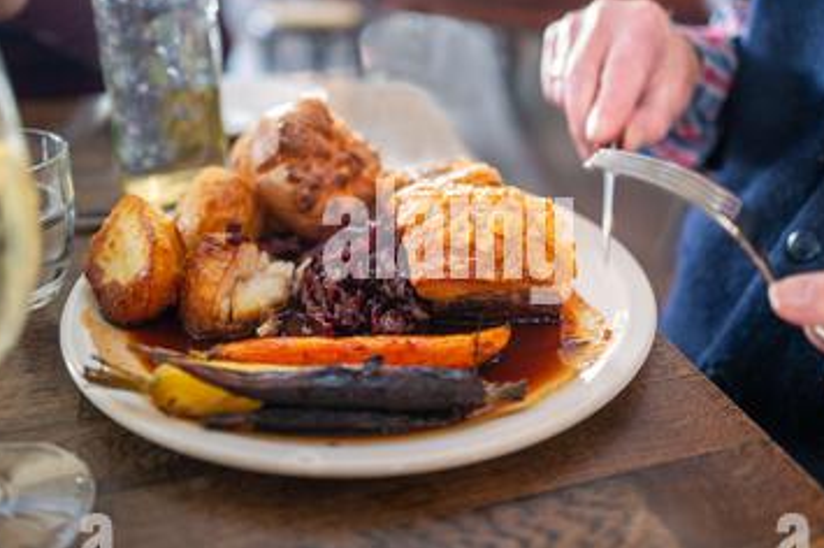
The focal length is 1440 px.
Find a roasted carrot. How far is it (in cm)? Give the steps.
Location: (370, 349)
Endpoints: (212, 351), (509, 340)
Span in the image = √((509 - 212)² + (351 - 340)²) = 297 px
Physical span ≈ 13.2 cm
Depth = focal length · physical span / span in the image = 1440 · 13.2 / 297 = 64.0 cm
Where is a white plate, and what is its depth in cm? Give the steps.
Location: (423, 449)
Endpoints: (117, 421), (646, 356)
Span in the image = √((646 - 117)² + (421 - 356)²) = 533 px
Physical span ≈ 22.0 cm
Depth = focal length · physical span / span in the image = 1440 · 22.0 / 533 = 59.4 cm
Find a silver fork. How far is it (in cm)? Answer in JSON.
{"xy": [709, 207], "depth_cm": 69.3}
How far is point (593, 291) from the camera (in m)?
0.712
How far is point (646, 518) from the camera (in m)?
0.574
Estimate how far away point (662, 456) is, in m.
0.606
